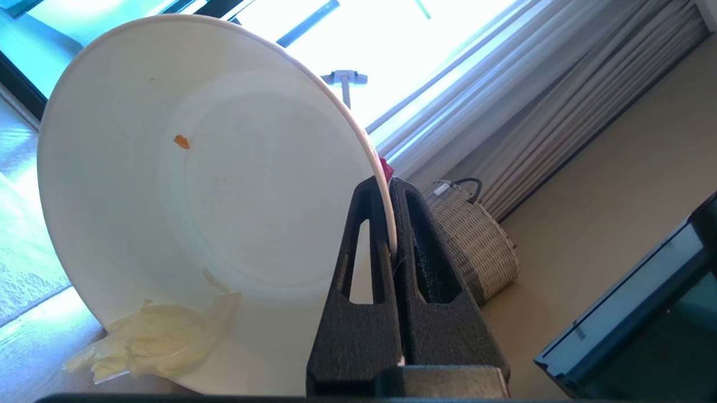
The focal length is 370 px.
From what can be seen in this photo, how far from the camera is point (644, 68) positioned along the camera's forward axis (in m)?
1.714

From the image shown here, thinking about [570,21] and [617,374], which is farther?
[570,21]

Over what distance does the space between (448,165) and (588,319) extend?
941mm

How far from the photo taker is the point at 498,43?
1676 mm

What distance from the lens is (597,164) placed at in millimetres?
1573

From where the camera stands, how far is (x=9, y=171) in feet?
4.198

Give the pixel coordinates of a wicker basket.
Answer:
(477,240)

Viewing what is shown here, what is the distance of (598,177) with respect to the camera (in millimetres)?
1503

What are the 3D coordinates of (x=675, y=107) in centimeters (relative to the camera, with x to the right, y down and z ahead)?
(132.9, -39.7, 154.2)

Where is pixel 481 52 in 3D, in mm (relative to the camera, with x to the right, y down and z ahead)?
(570, -691, 1708)

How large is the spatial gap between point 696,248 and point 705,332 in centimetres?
19.0

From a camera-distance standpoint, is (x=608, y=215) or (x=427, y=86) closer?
(x=608, y=215)

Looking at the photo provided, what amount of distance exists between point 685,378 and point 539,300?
546 mm

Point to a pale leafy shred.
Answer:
(154, 338)

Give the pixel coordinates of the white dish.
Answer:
(217, 194)

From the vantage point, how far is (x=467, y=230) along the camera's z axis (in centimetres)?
125.3

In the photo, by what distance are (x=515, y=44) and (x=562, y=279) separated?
1.097 m

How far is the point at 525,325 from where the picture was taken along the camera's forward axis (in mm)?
1170

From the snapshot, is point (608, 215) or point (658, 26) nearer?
point (608, 215)

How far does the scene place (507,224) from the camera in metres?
1.658
